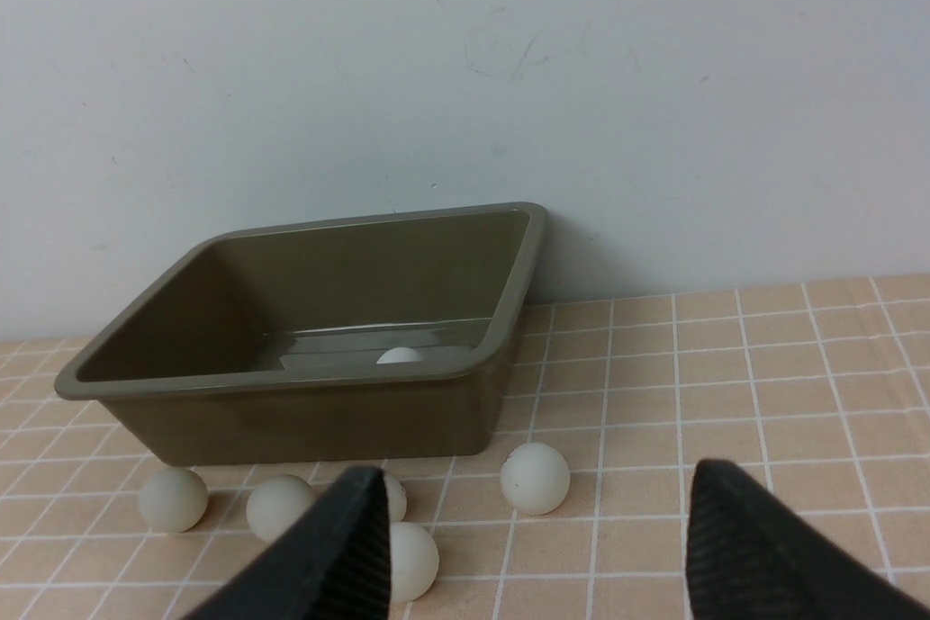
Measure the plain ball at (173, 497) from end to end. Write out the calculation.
Physical span ≈ 3.9 cm
Endpoints: (173, 467), (173, 532)
Span in pixels = 532 - 467 = 65 px
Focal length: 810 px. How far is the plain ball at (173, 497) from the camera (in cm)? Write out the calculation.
Distance = focal length × physical span / span in pixels = 810 × 3.9 / 65 = 48.6 cm
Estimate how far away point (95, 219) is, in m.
0.727
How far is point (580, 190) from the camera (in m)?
0.625
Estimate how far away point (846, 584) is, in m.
0.081
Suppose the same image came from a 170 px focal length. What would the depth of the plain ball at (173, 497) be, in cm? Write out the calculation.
Distance = focal length × physical span / span in pixels = 170 × 3.9 / 65 = 10.2 cm
